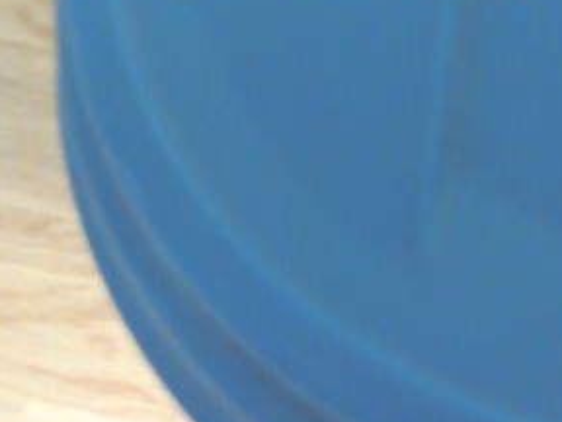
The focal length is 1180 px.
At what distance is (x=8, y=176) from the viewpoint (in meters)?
0.356

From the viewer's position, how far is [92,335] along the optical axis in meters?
0.330

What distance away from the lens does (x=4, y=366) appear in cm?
33.1

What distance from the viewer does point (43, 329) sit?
1.094 ft
